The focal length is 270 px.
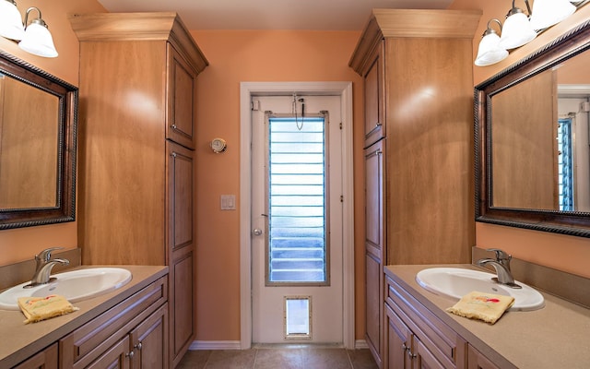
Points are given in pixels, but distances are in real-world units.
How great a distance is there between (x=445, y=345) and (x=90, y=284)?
1755 millimetres

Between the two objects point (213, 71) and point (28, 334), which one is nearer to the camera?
point (28, 334)

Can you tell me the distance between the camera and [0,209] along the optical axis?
1.25 m

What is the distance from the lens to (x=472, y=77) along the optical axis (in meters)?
1.69

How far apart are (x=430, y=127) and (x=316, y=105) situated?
96cm

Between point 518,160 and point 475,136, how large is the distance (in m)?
0.30

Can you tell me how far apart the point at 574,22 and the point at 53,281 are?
2.60 metres

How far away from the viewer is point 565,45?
111 centimetres

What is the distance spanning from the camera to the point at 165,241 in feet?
5.63

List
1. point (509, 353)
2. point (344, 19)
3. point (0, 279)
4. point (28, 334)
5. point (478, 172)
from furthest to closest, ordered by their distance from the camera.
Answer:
point (344, 19)
point (478, 172)
point (0, 279)
point (28, 334)
point (509, 353)

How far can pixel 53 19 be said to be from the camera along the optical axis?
5.20 feet

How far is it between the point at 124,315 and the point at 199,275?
905 mm

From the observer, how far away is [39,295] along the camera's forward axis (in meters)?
1.22

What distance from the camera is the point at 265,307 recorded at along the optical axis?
226 cm

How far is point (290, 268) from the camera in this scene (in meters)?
2.28

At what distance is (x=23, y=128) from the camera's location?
1.37m

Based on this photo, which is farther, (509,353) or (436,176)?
(436,176)

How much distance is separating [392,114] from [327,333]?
1783mm

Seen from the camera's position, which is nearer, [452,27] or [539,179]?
[539,179]

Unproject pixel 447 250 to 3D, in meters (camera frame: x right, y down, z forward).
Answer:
(0.93, 0.40, 1.66)

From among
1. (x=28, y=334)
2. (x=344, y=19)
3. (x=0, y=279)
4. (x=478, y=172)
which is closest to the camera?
(x=28, y=334)

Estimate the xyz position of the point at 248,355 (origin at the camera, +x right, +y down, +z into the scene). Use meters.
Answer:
(-0.36, 1.32, 2.11)

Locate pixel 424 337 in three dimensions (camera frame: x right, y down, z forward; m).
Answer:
(0.57, 0.67, 1.20)
